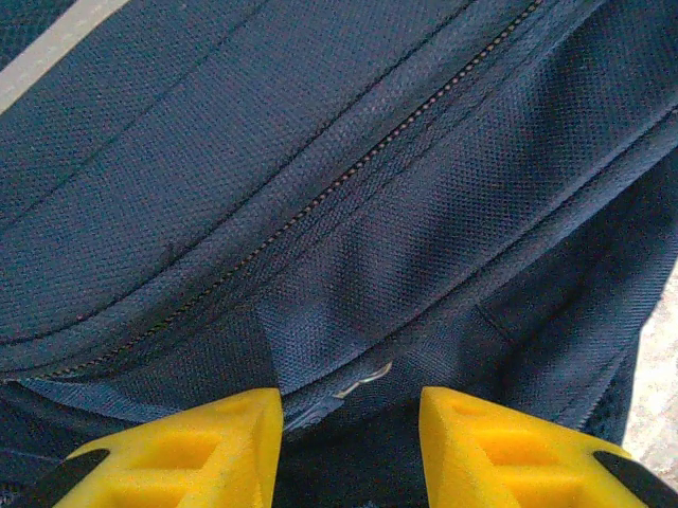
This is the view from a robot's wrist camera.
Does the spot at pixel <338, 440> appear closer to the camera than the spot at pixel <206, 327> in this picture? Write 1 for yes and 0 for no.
0
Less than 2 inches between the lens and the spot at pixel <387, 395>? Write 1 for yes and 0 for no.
0
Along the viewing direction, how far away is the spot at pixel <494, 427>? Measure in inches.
2.8 inches
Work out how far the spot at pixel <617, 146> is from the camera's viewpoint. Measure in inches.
3.1 inches
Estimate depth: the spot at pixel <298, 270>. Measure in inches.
3.5 inches
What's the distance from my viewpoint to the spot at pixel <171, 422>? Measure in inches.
2.8 inches
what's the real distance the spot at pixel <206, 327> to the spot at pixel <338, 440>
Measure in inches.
2.2 inches
